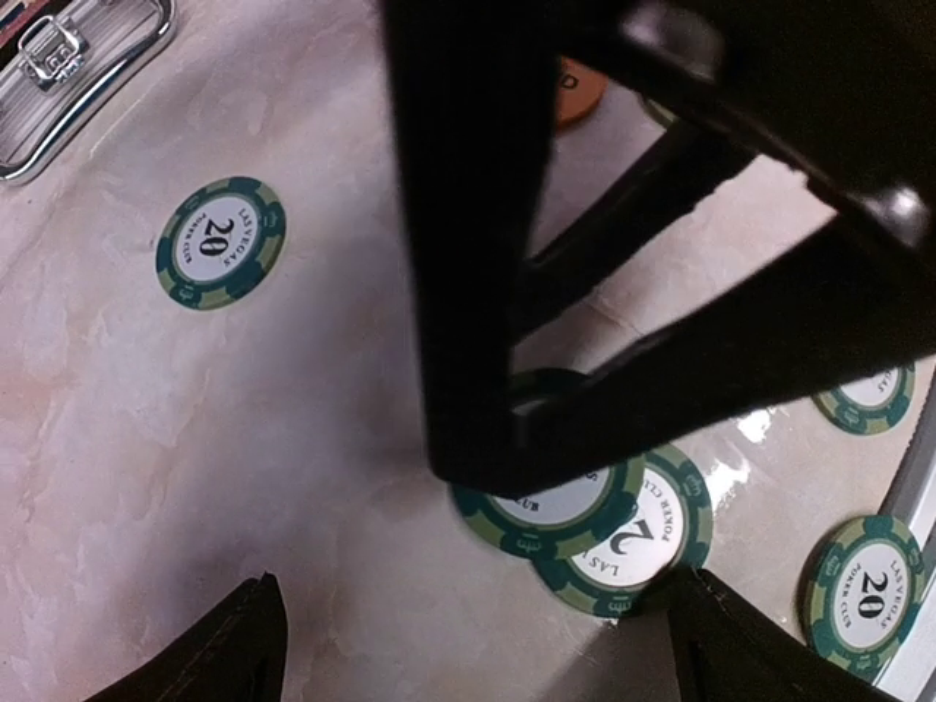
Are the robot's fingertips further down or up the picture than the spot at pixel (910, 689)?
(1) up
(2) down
1
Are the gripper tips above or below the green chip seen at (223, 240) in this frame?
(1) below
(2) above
1
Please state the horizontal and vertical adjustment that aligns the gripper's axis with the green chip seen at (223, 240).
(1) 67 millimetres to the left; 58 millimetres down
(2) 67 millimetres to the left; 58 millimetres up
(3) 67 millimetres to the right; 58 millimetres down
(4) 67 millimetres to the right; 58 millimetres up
2
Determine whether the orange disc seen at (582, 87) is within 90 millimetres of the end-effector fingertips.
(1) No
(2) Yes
1
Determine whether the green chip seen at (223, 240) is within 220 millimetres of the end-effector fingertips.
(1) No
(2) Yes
2
